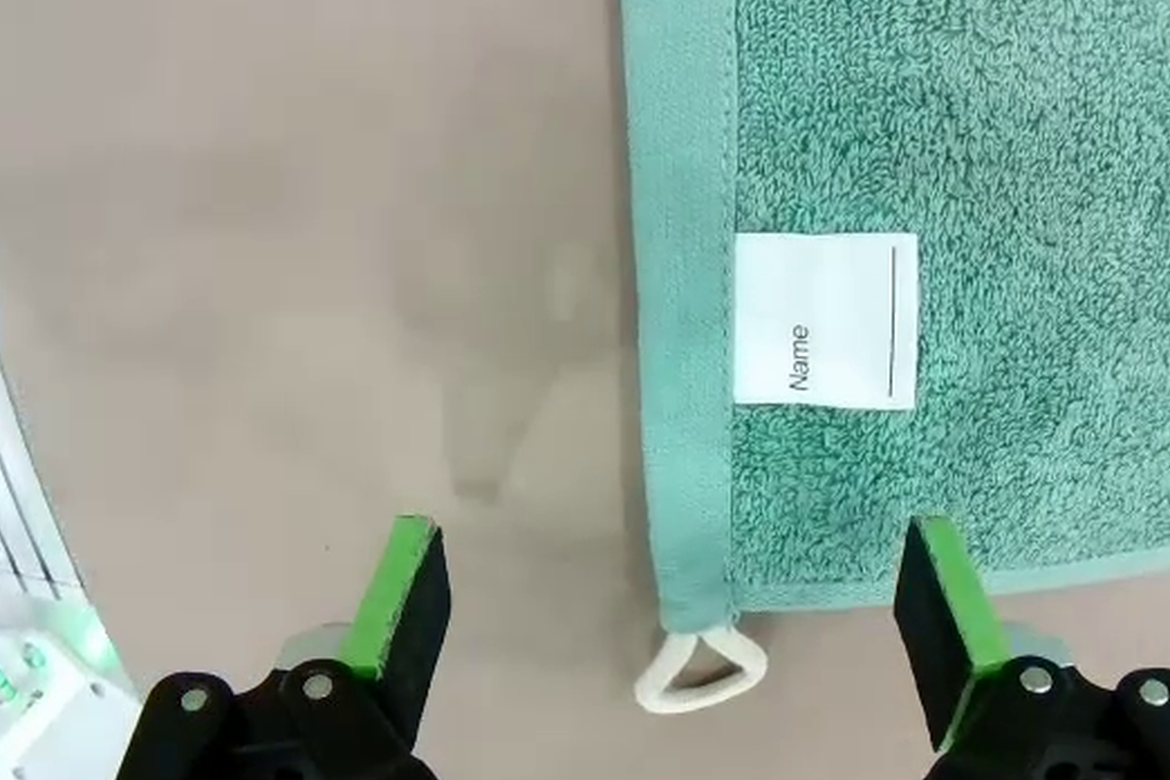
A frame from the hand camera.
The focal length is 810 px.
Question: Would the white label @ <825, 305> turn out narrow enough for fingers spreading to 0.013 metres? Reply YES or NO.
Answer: NO

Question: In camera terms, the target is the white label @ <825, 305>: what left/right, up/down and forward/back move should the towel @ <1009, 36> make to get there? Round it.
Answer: left 0.03 metres / down 0.05 metres / forward 0.02 metres

